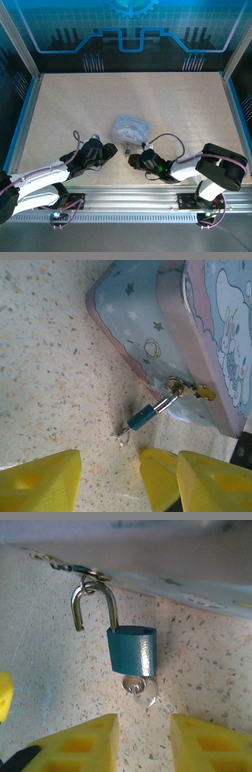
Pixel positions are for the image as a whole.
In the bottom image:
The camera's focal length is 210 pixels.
Operator: Looking at this photo, what's the depth of the key at column 133, row 684?
A) 43.1 centimeters
B) 12.4 centimeters
C) 23.1 centimeters
D) 80.5 centimeters
Robot: B) 12.4 centimeters
Operator: Measure the sideways offset of the key at column 133, row 684 from the jaws.
Robot: Left by 0.7 centimeters.
